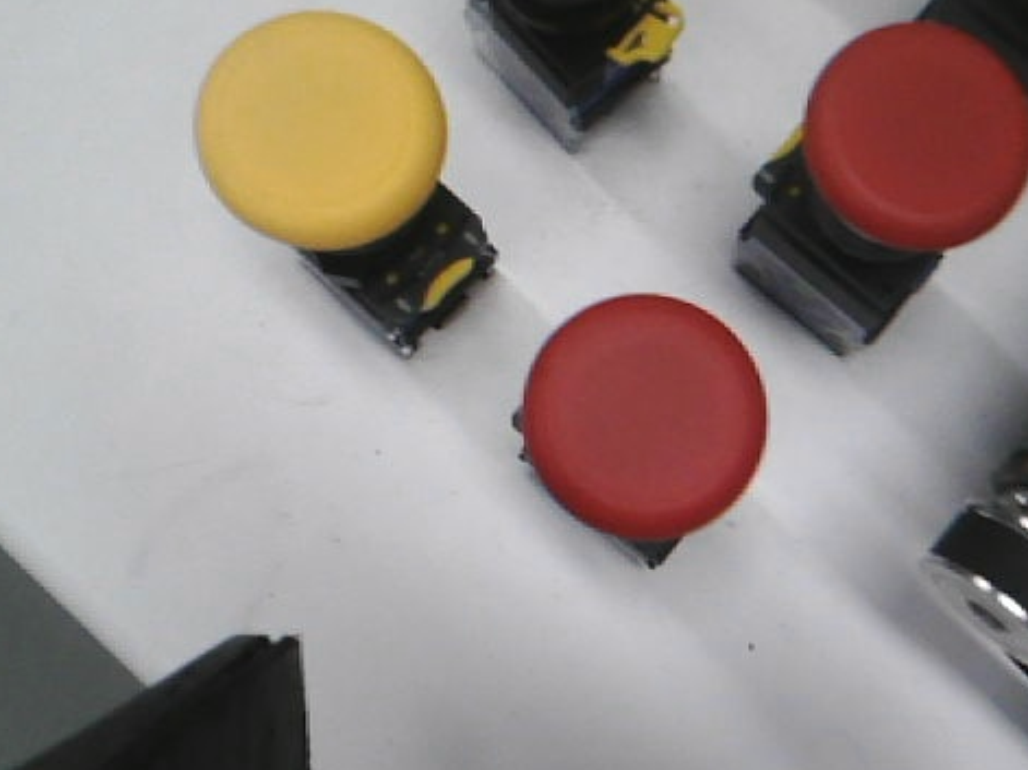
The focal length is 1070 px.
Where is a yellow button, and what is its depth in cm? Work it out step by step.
Pixel: (319, 114)
Opposite edges: (201, 90), (440, 169)
Span in pixels = √((440 − 201)² + (169 − 90)²) = 252 px
Real span ≈ 3.7 cm
Distance = focal length × real span ÷ span in pixels = 1070 × 3.7 ÷ 252 = 15.7 cm
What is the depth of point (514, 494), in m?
0.234
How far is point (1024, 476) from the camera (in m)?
0.176
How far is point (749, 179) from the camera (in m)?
0.249
